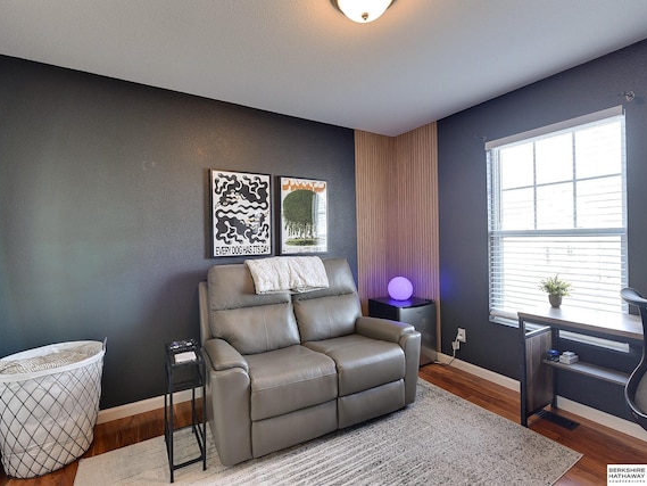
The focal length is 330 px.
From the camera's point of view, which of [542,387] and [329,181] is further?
[329,181]

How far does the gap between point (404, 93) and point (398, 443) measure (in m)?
2.58

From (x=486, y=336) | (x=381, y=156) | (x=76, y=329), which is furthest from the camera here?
(x=381, y=156)

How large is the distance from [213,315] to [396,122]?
2.57 meters

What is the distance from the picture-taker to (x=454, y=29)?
1.89 m

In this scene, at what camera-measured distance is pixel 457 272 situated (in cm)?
324

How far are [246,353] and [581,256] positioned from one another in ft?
8.23

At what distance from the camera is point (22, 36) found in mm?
1927

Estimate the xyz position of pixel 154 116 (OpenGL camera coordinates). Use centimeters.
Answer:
(-131, 98, -258)

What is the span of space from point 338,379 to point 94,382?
1.50m

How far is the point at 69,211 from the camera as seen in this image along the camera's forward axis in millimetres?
2299

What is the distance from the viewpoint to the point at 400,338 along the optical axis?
244cm

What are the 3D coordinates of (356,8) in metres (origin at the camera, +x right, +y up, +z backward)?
(0.16, 1.15, -1.62)

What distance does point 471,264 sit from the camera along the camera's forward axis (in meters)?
3.11

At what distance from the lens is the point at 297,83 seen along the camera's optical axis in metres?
2.54

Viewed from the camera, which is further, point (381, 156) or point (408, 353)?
point (381, 156)

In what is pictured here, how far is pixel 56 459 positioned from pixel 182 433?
0.66m

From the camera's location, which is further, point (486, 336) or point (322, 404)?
point (486, 336)

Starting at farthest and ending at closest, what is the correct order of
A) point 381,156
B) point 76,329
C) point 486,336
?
point 381,156 > point 486,336 > point 76,329

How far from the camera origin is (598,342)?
88.3 inches

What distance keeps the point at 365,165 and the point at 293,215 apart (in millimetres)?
1113

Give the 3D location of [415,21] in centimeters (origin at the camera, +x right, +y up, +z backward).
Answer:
(51, 123, -182)

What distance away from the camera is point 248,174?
116 inches
